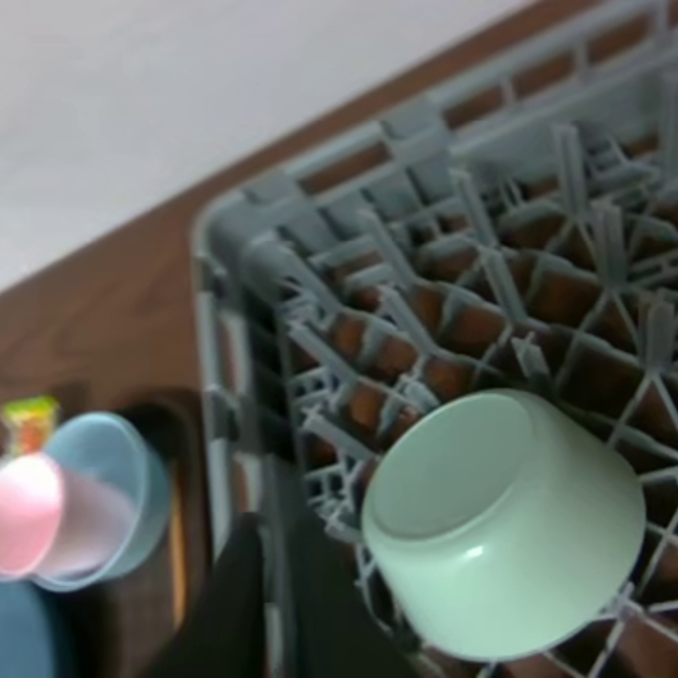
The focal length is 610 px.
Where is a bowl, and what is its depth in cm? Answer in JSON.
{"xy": [503, 505], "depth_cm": 24.3}
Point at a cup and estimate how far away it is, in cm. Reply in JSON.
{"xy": [59, 518], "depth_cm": 37.0}
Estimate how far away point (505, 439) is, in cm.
25.4
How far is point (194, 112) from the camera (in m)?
0.505
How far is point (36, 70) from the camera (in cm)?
45.7
